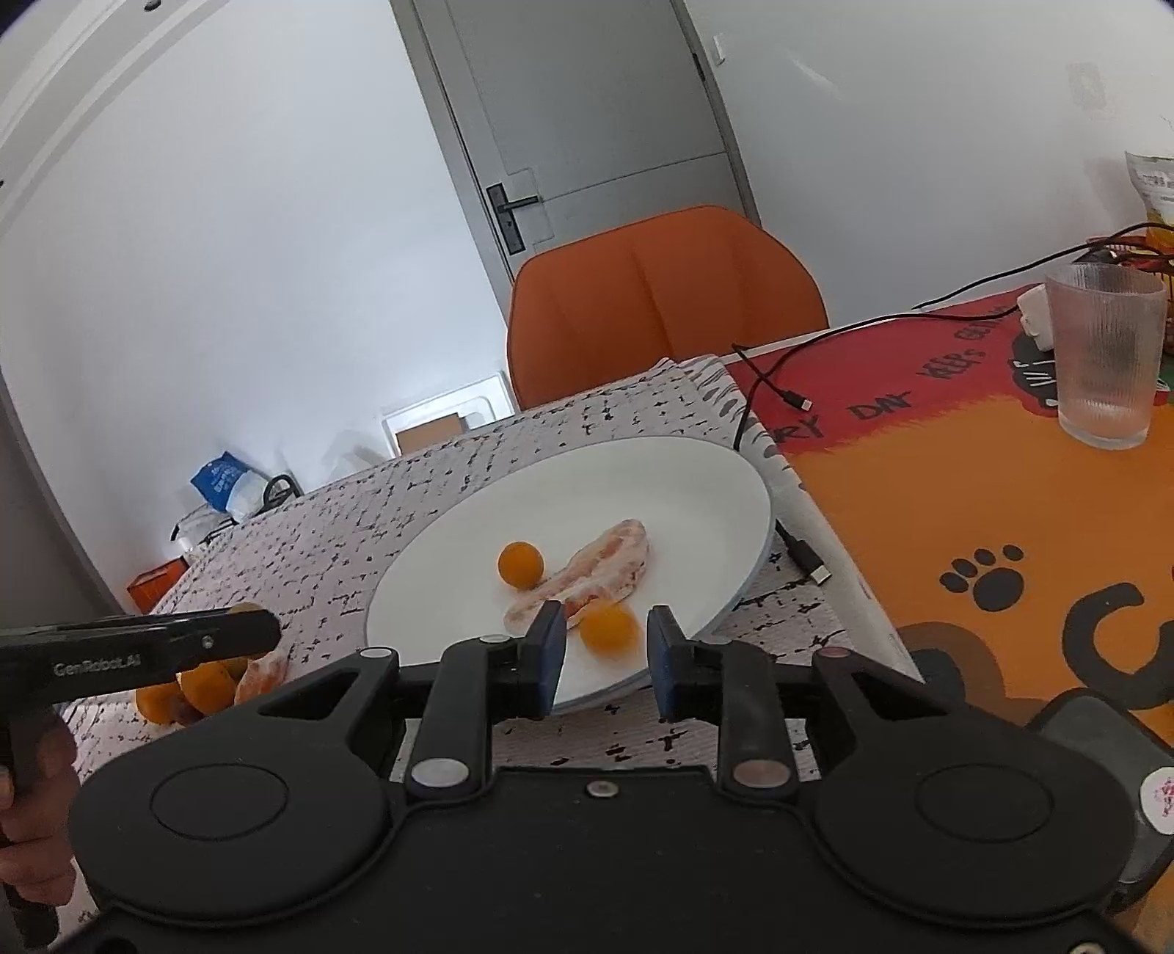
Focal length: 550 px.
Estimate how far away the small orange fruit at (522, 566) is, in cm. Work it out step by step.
Real size ~ 2.5 cm
Edges: (497, 566), (544, 566)
Size in pixels = 544 - 497 = 47 px
Distance = focal length * real size / size in pixels = 550 * 2.5 / 47 = 29.3 cm
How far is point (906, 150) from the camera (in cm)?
70.6
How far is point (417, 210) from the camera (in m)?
1.517
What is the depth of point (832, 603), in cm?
21.1
